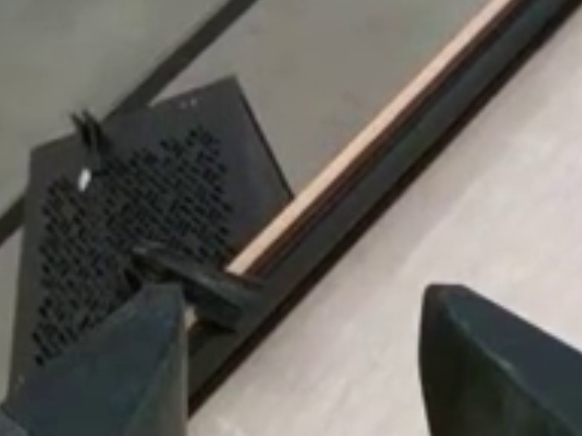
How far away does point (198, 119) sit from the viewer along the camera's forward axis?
3.232 feet

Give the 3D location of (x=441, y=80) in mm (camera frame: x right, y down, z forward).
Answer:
(71, -67, 480)

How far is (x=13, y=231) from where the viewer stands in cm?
187.2

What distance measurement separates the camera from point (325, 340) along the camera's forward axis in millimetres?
419

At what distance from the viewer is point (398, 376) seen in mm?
397

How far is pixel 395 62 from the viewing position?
181.4 cm

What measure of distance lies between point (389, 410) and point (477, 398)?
0.305 metres

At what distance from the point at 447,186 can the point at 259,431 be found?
0.141 m

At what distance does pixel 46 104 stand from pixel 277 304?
1.797 meters

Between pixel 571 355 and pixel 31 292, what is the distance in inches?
33.29

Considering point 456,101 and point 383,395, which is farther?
point 456,101

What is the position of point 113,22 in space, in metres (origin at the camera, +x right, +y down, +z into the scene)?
(-0.419, -0.459, 2.258)

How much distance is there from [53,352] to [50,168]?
0.799 feet

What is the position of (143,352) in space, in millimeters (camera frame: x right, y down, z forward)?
(-13, 12, 87)

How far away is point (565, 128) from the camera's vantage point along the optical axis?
1.486 feet

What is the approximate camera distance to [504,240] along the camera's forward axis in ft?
1.390

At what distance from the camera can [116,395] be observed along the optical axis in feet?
0.256

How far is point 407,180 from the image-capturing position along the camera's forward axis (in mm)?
462

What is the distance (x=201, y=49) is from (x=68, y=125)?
1.065 feet
